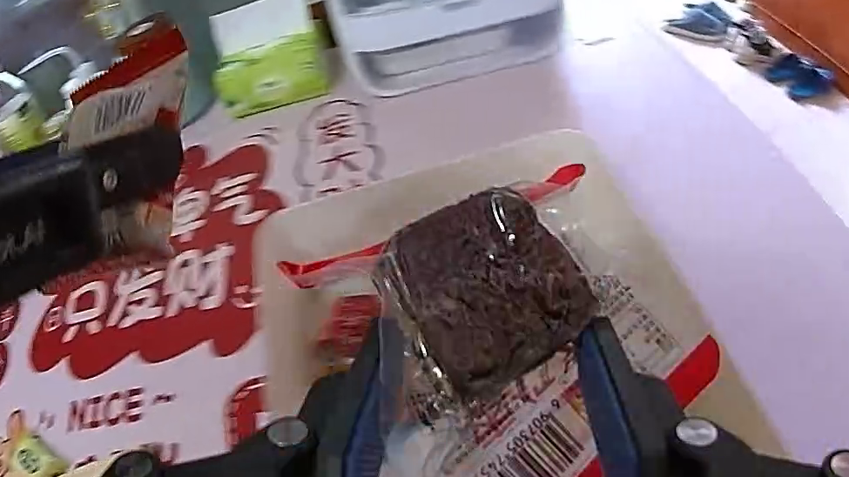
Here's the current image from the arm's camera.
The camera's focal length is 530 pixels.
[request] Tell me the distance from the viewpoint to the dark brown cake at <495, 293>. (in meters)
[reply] 0.119 m.
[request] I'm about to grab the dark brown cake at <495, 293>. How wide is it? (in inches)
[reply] 1.5 in.
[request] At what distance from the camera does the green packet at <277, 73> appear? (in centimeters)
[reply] 56.7 cm.
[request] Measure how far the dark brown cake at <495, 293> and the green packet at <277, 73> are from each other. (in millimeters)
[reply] 535 mm.
